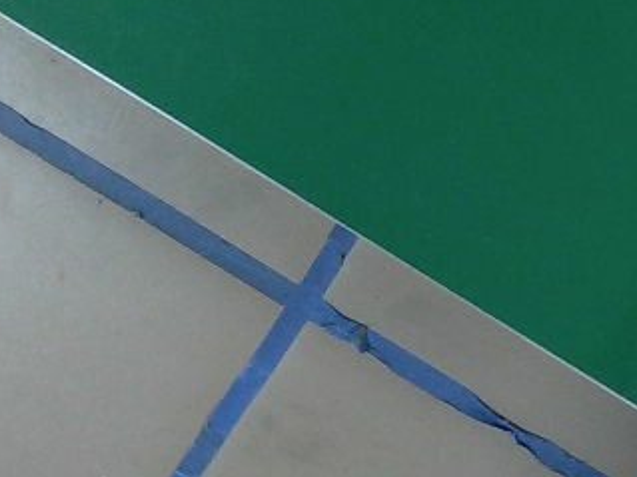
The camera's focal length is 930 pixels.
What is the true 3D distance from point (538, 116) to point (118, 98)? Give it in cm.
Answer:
about 16.0 centimeters
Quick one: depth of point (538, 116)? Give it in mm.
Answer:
about 262 millimeters
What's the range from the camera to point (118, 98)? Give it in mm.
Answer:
about 347 millimeters
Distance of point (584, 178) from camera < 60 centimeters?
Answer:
yes
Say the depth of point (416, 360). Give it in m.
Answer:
about 0.356 meters
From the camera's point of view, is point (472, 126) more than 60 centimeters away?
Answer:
no
